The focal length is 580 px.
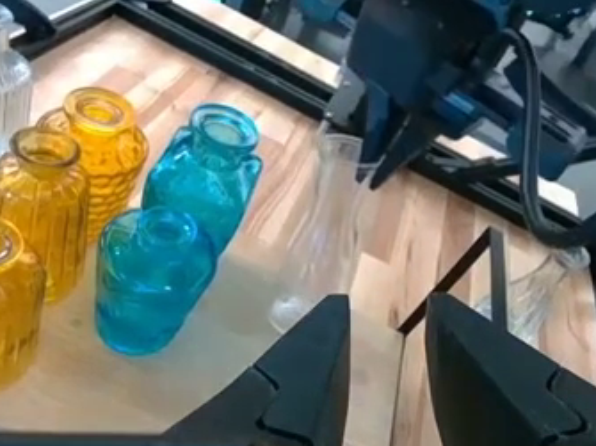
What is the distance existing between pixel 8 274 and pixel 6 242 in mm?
17

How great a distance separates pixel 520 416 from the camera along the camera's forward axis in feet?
0.203

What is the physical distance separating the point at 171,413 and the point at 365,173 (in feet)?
0.639

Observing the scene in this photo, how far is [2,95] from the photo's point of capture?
389mm

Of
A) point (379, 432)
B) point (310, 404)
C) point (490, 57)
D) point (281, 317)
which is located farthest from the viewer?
point (281, 317)

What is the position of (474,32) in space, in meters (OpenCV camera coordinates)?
(0.082, -0.089, 0.262)

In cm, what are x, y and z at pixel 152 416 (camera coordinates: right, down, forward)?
(-8.9, 12.0, 36.3)

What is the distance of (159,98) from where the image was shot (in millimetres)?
677

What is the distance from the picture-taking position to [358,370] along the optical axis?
1.462ft

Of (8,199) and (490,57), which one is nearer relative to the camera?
(490,57)

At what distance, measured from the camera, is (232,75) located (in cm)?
77.6

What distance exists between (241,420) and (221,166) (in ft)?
1.055

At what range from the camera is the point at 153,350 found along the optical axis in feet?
1.278

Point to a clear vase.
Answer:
(314, 235)

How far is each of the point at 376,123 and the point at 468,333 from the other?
10.65 inches

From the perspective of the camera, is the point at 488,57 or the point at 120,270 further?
the point at 120,270

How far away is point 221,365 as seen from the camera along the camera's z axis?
15.94 inches

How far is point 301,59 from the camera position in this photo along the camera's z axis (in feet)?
2.849
